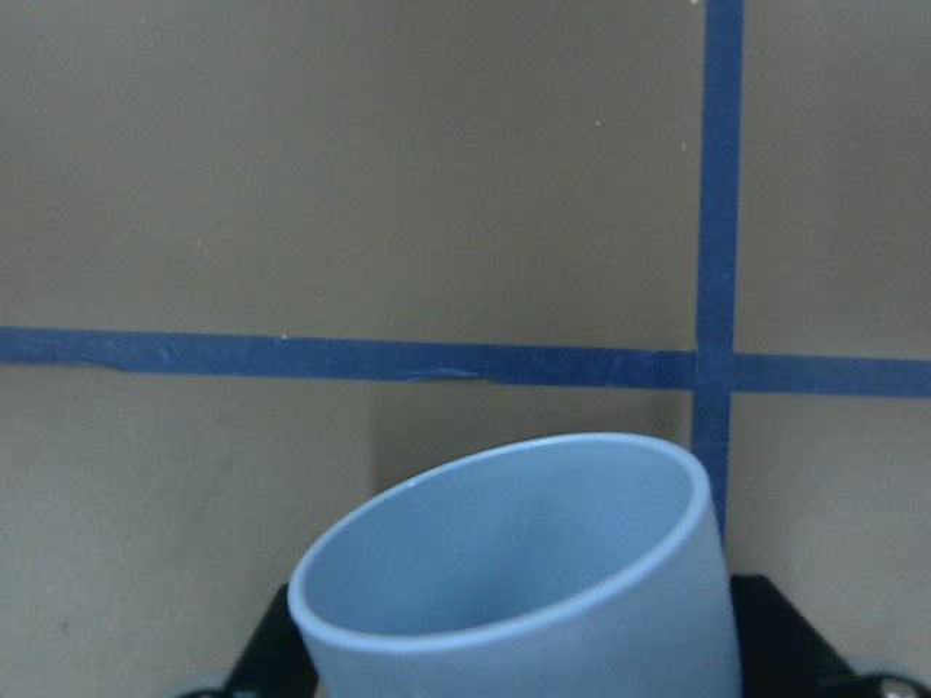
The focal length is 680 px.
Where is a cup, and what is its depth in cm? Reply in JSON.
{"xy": [541, 567], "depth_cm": 15.5}
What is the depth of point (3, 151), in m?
0.16
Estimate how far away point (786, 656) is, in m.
0.12
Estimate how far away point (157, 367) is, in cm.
16.3
